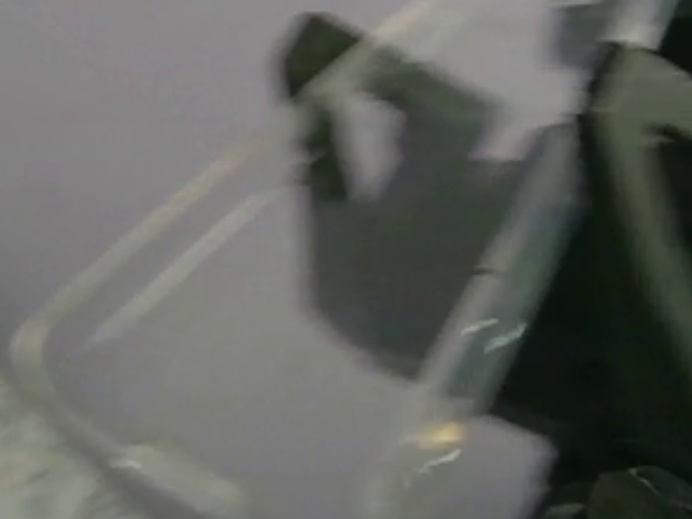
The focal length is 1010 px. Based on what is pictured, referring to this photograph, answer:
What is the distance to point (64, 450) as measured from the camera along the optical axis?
2.405 feet

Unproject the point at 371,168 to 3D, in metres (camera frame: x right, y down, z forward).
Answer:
(0.004, -0.019, 0.214)

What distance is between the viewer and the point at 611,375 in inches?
7.68

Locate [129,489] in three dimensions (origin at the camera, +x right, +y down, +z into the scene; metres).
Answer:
(-0.163, 0.172, 0.755)

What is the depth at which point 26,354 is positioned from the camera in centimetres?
78.8

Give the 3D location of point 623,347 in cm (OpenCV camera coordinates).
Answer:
(4.6, 1.4, 19.0)

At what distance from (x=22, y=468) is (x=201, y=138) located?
0.900ft

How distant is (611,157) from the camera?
0.568ft

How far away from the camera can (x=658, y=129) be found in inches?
7.11

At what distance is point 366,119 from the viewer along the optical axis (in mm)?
211

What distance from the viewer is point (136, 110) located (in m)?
0.76

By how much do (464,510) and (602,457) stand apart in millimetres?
592

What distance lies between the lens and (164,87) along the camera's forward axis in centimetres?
75.7

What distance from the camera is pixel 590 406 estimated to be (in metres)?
0.22

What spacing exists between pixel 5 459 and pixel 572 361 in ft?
1.76

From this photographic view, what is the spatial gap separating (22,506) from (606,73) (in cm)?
57.1
